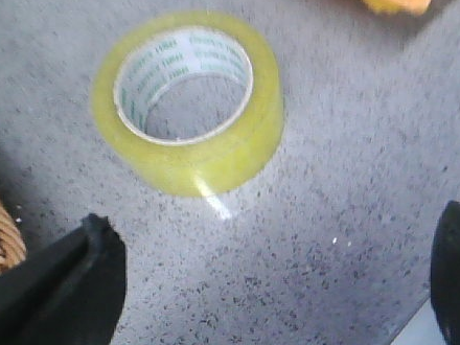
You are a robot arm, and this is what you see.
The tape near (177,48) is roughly 12 centimetres across.
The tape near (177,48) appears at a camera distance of 33 centimetres.
